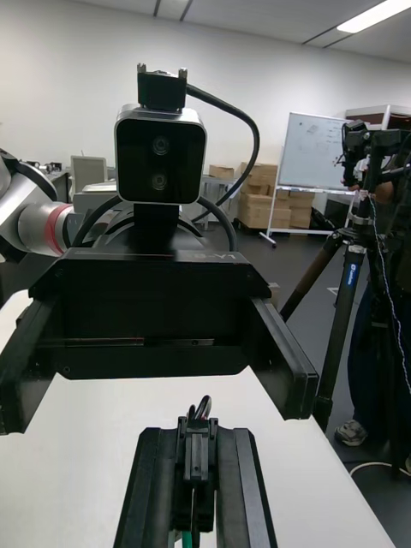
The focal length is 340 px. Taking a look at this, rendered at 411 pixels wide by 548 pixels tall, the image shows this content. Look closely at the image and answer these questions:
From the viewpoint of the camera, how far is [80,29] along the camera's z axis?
4.110 meters

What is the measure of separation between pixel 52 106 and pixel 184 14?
2.016 m

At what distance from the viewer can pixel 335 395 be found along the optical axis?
6.237 feet

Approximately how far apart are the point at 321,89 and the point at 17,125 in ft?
13.957

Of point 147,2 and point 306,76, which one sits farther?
point 306,76

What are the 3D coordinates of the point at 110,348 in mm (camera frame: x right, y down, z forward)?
(-44, 36, 162)

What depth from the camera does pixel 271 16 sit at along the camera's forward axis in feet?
13.061

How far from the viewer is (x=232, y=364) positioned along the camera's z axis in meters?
0.175

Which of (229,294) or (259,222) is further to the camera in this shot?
(259,222)

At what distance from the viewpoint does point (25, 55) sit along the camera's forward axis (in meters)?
4.075

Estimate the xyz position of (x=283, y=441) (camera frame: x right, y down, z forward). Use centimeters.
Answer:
(14.9, 29.9, 60.1)

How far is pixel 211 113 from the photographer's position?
468.5 centimetres

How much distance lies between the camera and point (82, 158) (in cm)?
398.7

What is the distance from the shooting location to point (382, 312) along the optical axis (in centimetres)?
88.1

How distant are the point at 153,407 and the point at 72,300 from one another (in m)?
0.549

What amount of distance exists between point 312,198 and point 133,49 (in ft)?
10.284

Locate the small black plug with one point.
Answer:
[198, 449]
